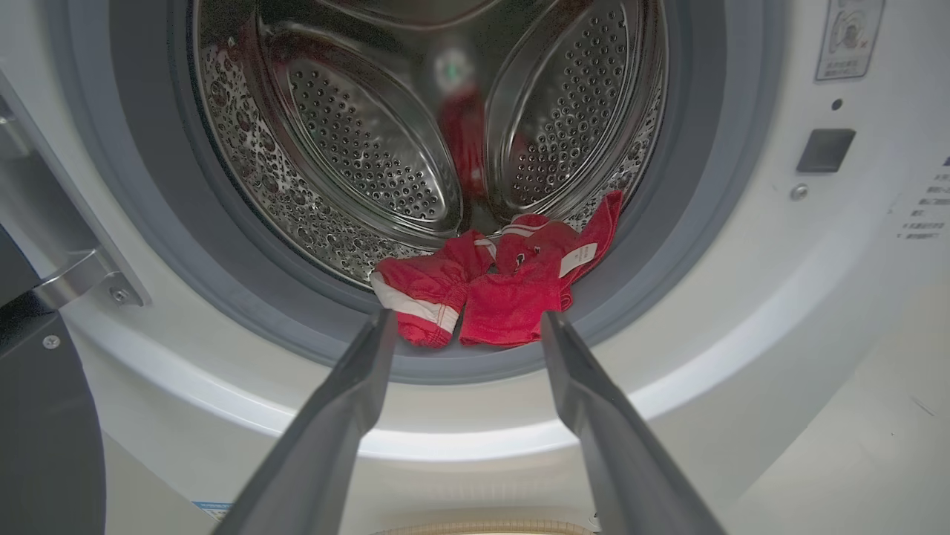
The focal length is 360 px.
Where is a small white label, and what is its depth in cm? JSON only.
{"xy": [579, 257], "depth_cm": 26.3}
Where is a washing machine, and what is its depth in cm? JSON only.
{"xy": [796, 227], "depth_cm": 19.6}
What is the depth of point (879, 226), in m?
0.186
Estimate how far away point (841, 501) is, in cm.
52.5
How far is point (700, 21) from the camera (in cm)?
15.5
